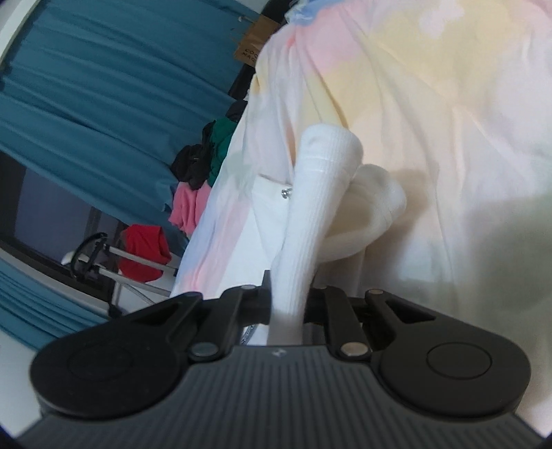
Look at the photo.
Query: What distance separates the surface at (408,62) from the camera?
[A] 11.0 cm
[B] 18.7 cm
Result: [B]
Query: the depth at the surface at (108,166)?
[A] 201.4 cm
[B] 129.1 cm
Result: [B]
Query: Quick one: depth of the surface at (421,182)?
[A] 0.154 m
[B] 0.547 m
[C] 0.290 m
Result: [A]
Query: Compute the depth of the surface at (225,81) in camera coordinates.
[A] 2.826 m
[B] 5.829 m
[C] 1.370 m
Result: [C]
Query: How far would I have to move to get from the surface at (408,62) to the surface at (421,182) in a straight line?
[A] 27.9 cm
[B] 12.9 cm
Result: [B]
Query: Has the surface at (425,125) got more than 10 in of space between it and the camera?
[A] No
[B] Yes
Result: [A]
